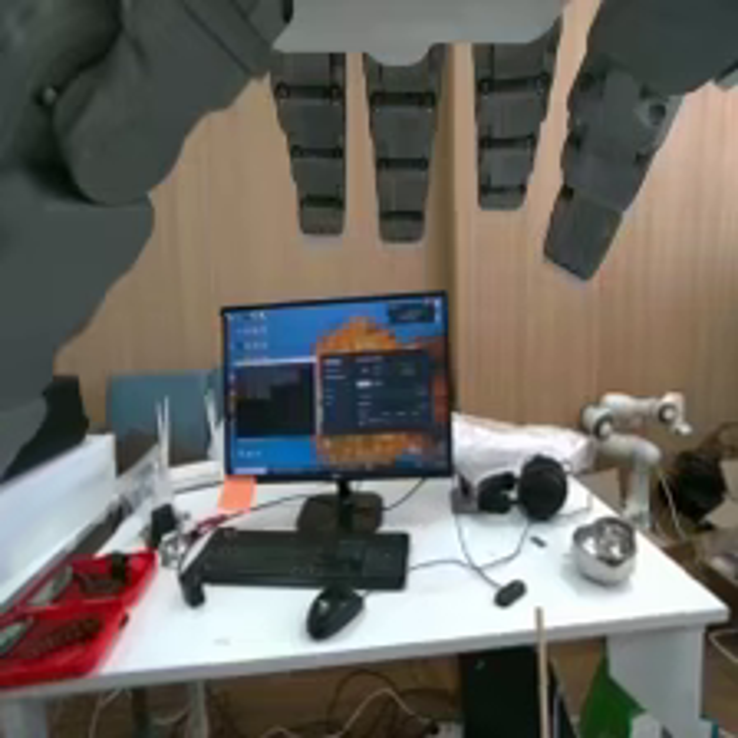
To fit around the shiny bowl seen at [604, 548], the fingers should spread 11cm.
